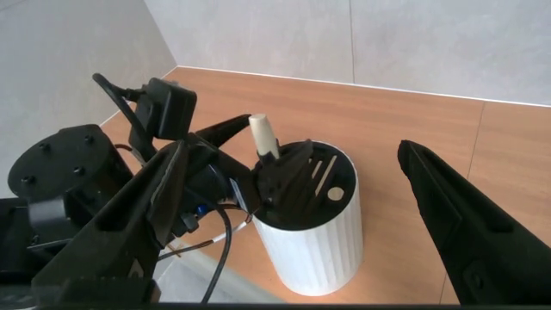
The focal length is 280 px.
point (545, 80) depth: 20.9 inches.
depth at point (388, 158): 22.4 inches.
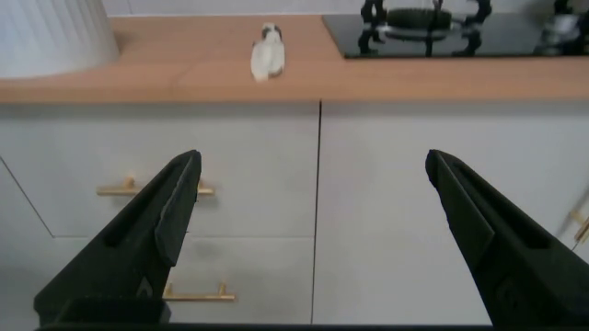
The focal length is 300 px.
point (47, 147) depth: 13.3 inches.
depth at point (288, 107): 12.5 inches.
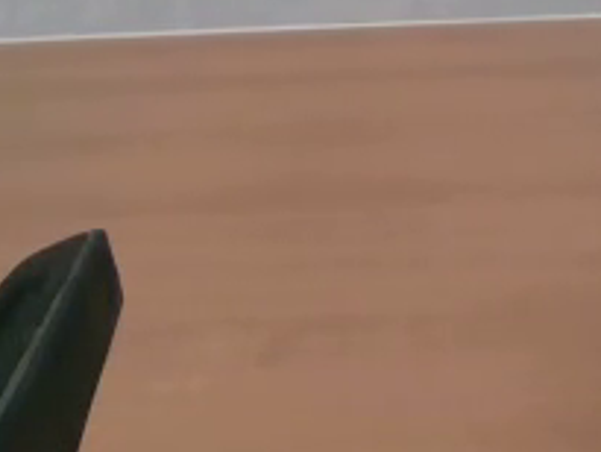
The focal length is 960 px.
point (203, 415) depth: 16.3 inches.
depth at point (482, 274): 19.4 inches.
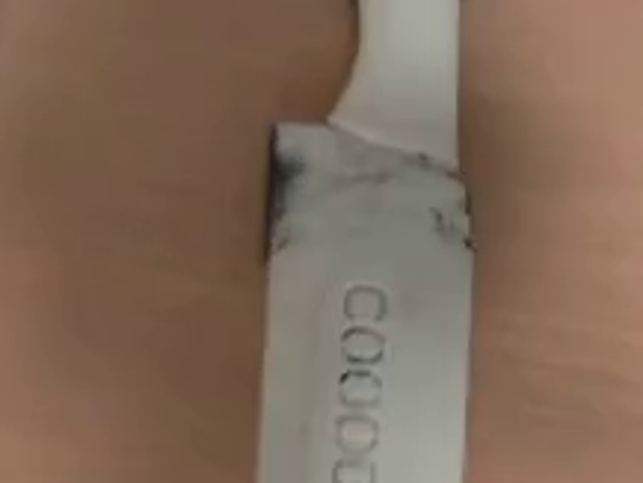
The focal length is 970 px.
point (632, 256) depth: 8.2 inches.
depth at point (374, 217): 7.3 inches.
